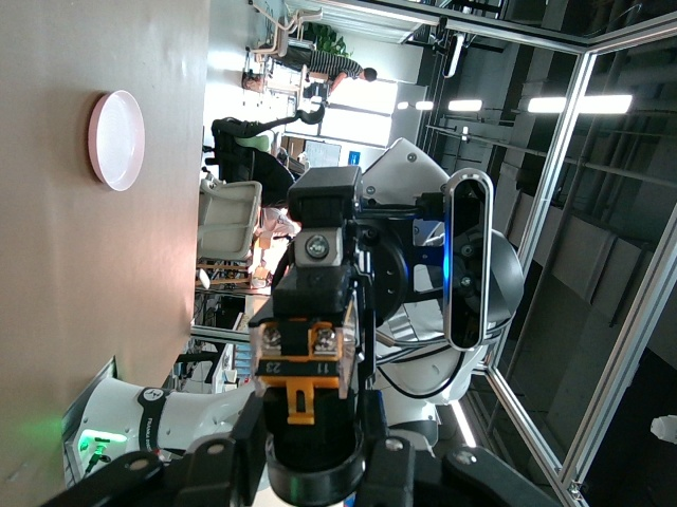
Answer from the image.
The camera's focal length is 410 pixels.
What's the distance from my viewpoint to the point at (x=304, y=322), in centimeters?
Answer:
12.1 cm
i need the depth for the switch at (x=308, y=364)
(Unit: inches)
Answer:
4.7 in
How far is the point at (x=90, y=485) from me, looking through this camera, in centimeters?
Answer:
10.1 cm
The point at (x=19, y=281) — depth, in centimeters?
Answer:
55.9 cm
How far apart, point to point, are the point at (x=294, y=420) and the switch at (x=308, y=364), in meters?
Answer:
0.019 m
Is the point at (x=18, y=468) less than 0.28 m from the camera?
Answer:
no
